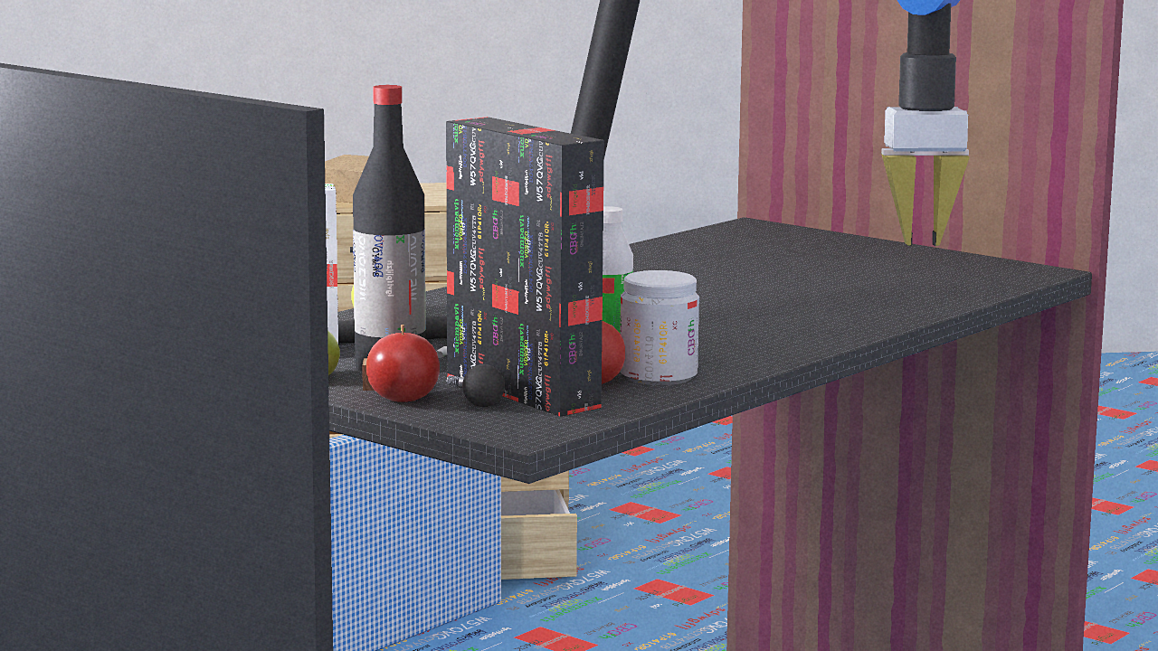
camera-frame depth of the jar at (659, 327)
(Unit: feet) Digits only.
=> 7.9
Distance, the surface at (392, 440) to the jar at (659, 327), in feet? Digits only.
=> 1.0
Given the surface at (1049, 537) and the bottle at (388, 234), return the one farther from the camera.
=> surface at (1049, 537)
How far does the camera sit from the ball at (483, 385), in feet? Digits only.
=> 7.6
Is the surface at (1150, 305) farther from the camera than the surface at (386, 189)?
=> Yes
